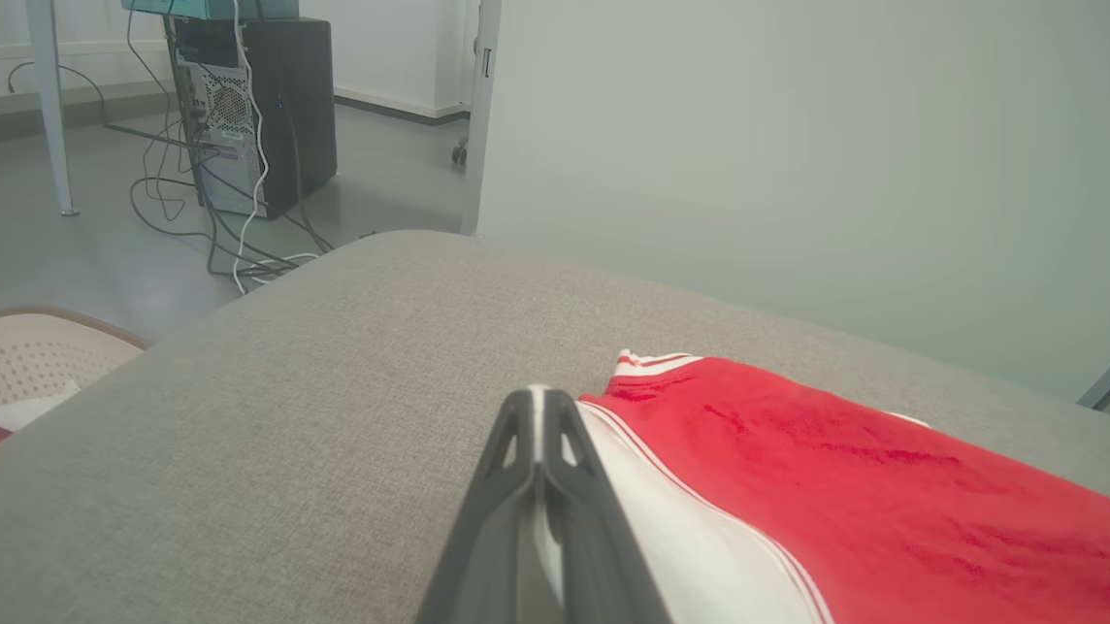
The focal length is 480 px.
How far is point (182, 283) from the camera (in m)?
1.020
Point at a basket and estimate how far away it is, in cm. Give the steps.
Position in the image: (15, 363)
Edges: (16, 309), (40, 397)
Span in pixels = sqrt((40 - 16)**2 + (397 - 309)**2) = 91 px
Real span ~ 11.9 cm
Depth = focal length * real span / span in pixels = 480 * 11.9 / 91 = 62.8 cm
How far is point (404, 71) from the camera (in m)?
2.420
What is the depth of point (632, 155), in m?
0.663
